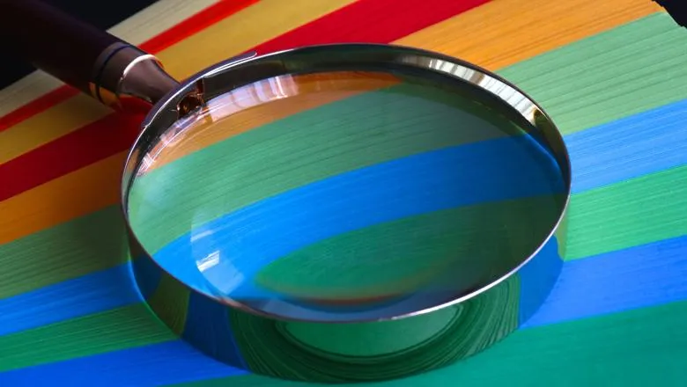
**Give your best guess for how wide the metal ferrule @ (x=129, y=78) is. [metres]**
0.015 m

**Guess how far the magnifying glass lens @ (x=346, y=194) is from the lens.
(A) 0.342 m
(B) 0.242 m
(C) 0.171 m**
(B)

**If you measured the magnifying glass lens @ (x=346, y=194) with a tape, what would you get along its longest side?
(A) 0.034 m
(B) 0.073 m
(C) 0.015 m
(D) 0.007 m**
(B)

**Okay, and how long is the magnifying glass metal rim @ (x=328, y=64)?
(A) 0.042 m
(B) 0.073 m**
(B)

